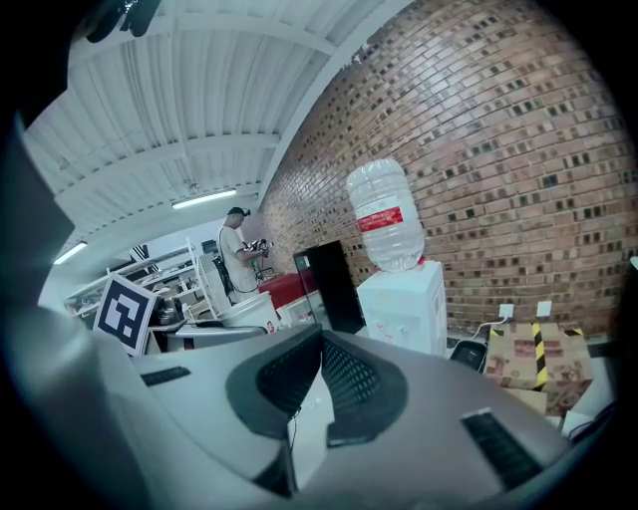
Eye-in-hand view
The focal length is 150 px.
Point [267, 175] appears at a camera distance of 8.3 feet.
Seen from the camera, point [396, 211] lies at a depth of 1.5 feet.
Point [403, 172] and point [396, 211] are 0.6 feet apart.
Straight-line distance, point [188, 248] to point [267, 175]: 6.6 feet.
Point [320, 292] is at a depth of 4.3 feet.
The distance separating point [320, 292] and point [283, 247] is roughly 6.0 feet.
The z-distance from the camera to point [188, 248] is 7.4 feet.
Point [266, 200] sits 9.7 feet from the camera.
